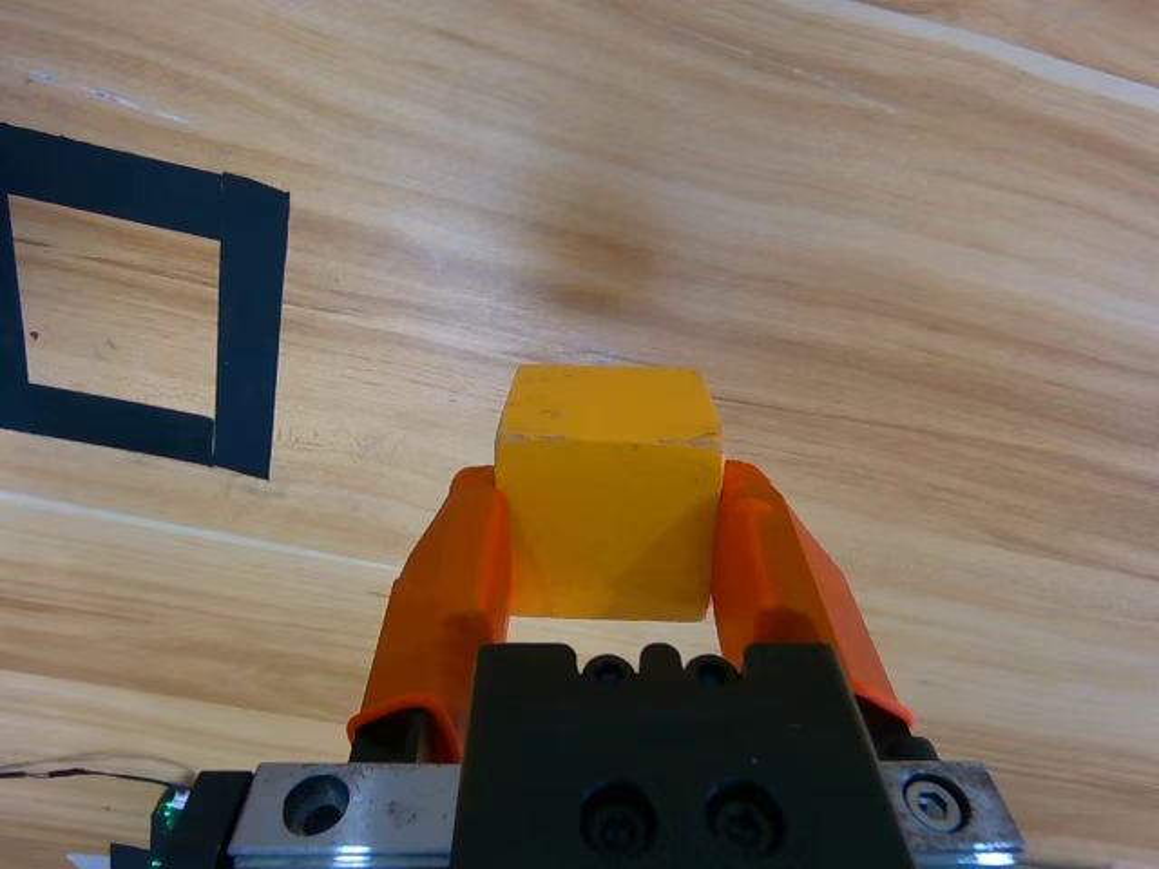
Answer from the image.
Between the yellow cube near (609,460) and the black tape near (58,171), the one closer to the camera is the yellow cube.
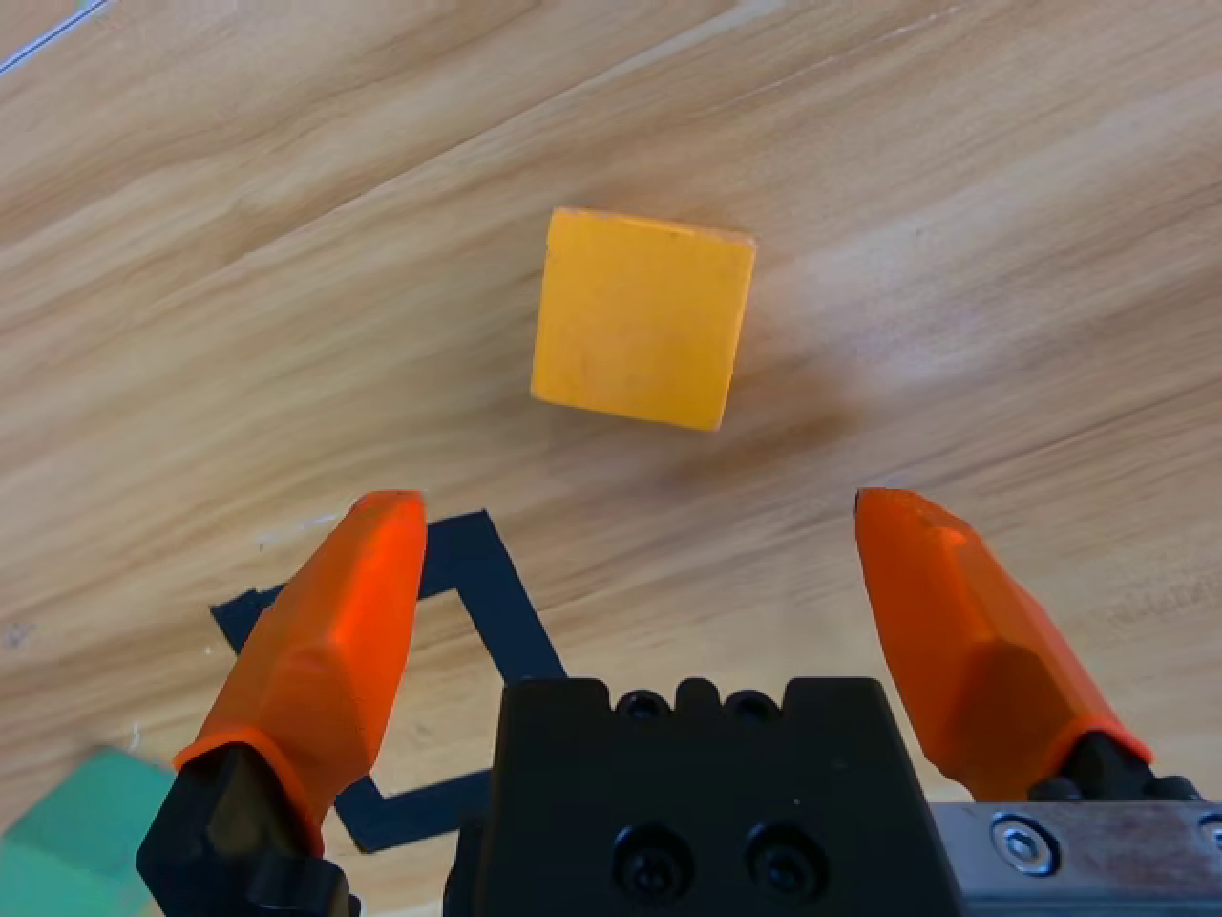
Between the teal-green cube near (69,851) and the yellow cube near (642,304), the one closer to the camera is the yellow cube.
